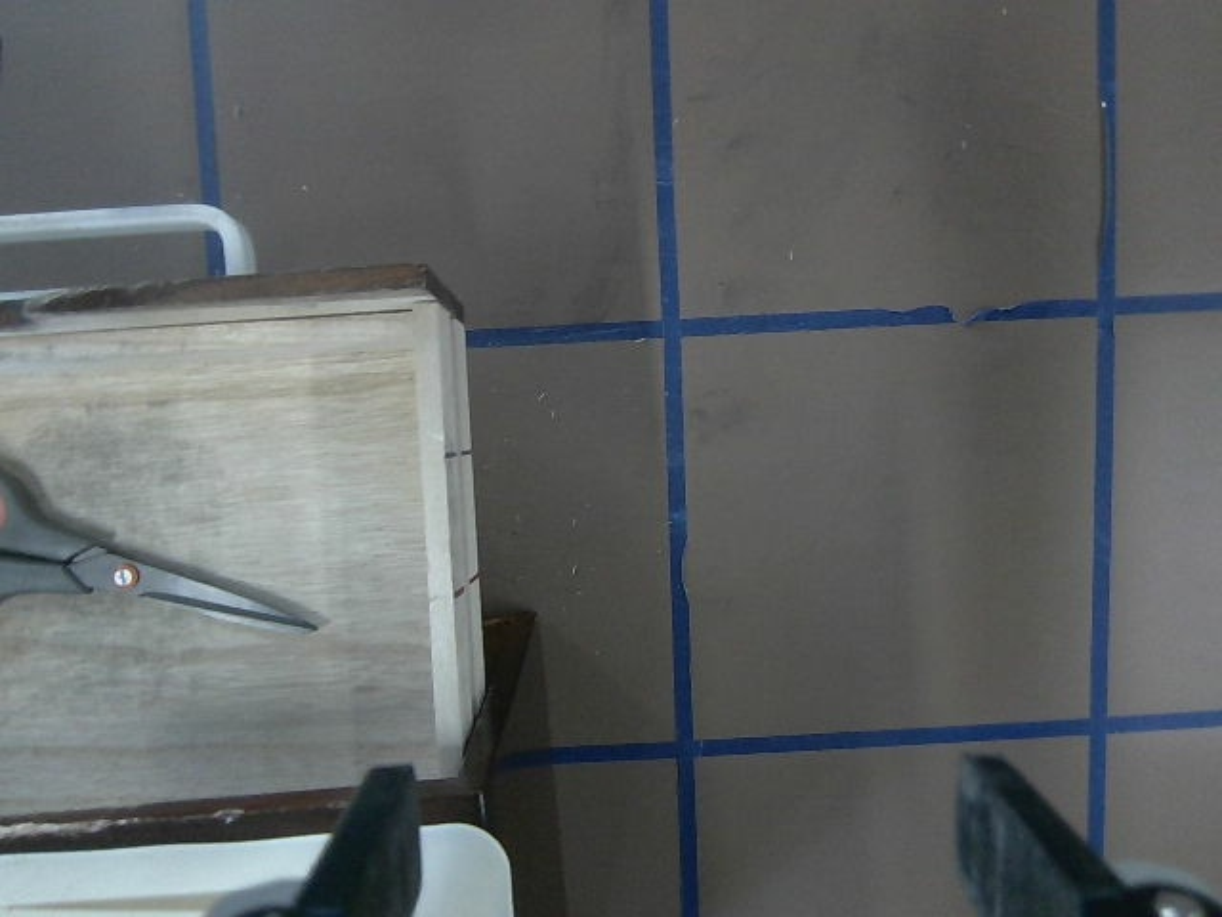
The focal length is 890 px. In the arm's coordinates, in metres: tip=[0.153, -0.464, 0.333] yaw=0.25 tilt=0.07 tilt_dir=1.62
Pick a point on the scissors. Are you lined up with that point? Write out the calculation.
Scissors: pixel (44, 554)
Spot straight below the gripper: (634, 542)
Gap right in the image ≈ -0.245 m
Gap up in the image ≈ 0.017 m
Image right, in the arm's axes = (cos(yaw), sin(yaw)) = (cos(0.25), sin(0.25)) = (0.969, 0.247)
Image up, in the arm's axes = (-sin(yaw), cos(yaw)) = (-0.247, 0.969)
Move = gap right × image right + gap up × image up = -0.245 × (0.969, 0.247) + 0.017 × (-0.247, 0.969) = (-0.242, -0.044) m
Target = tip + move = (0.153, -0.464) + (-0.242, -0.044) = (-0.089, -0.508) m
Length of the move = √((-0.242)² + (-0.044)²) = 0.246 m
Lined up (within 0.02 m)? 0.246 ≥ 0.02, so no
